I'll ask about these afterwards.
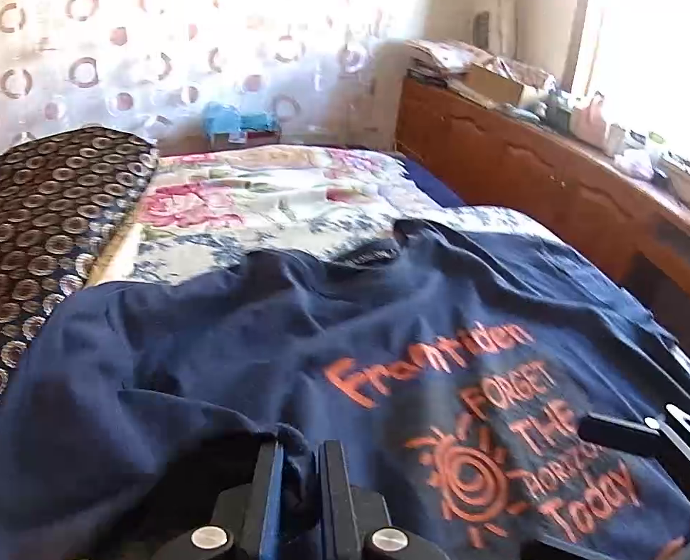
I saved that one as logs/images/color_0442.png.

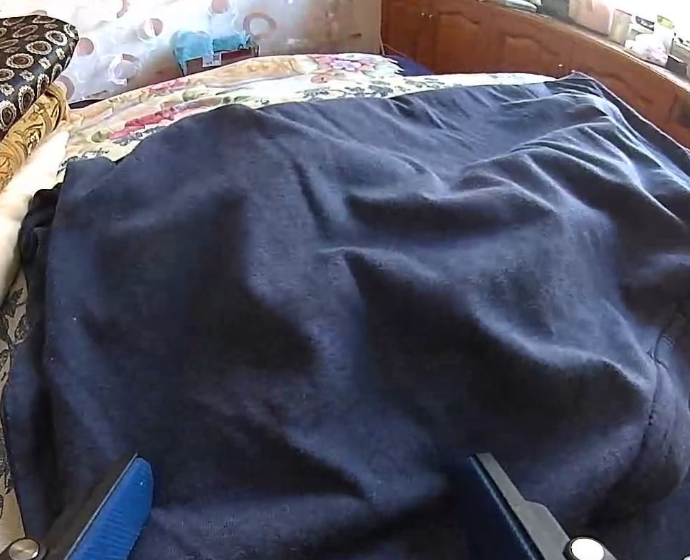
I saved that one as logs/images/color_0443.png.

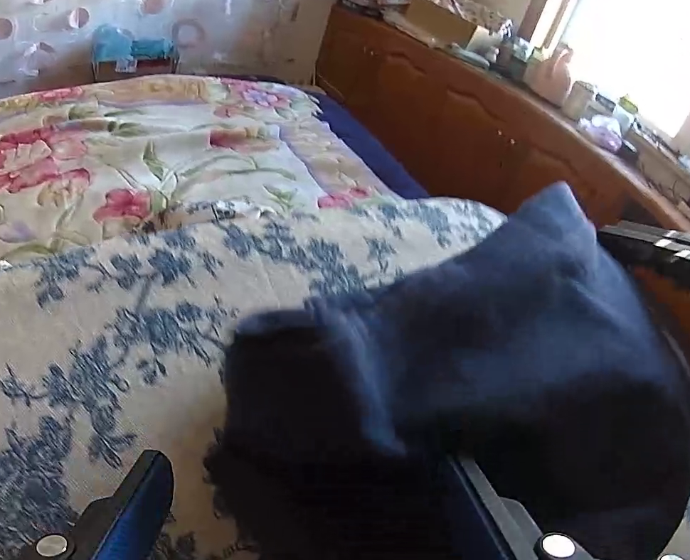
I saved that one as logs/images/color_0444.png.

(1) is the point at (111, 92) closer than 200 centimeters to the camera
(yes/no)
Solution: Yes.
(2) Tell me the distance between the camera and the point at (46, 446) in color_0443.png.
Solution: About 10.1 centimeters.
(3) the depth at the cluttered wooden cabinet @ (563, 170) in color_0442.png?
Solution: Approximately 140.6 centimeters.
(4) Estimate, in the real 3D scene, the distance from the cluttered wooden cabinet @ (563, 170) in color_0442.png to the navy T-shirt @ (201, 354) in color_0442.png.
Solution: Best guess: 151.5 centimeters.
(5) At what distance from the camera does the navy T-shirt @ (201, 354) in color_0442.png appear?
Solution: I'd estimate 25.5 centimeters.
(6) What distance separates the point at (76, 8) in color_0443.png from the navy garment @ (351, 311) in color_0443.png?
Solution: Best guess: 187.9 centimeters.
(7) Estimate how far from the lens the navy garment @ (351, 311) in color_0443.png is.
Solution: Estimated at 12.8 centimeters.
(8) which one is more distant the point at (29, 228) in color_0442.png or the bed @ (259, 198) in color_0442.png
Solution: The more distant is the bed @ (259, 198) in color_0442.png.
